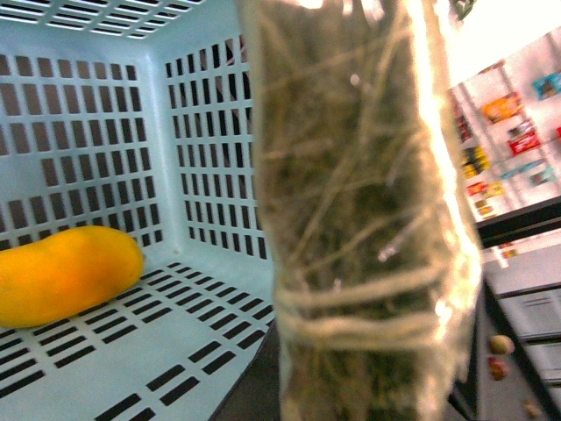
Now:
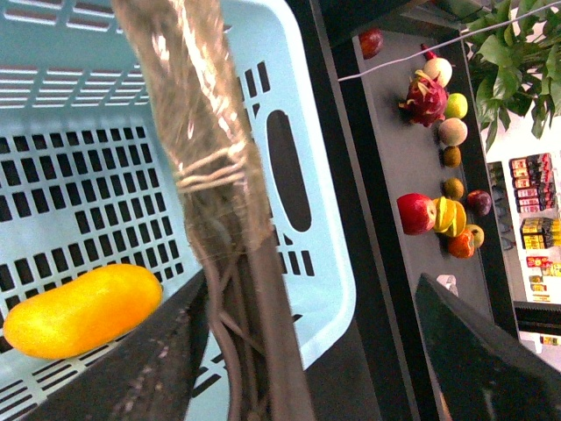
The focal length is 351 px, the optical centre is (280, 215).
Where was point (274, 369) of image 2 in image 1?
moved
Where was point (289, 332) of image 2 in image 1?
moved
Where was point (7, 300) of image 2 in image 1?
out of view
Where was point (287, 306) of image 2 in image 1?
moved
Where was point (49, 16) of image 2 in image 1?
out of view
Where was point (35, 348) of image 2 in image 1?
out of view
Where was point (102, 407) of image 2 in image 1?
on the gripper
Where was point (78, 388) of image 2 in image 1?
on the gripper
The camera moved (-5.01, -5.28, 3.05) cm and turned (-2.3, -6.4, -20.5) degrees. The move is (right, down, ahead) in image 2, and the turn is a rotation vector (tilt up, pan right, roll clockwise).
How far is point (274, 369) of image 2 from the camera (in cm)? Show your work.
In image 1: it moved, so can't triangulate
Depth ≈ 7.1 cm
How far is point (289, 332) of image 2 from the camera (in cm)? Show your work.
In image 1: it moved, so can't triangulate
Depth ≈ 7.6 cm
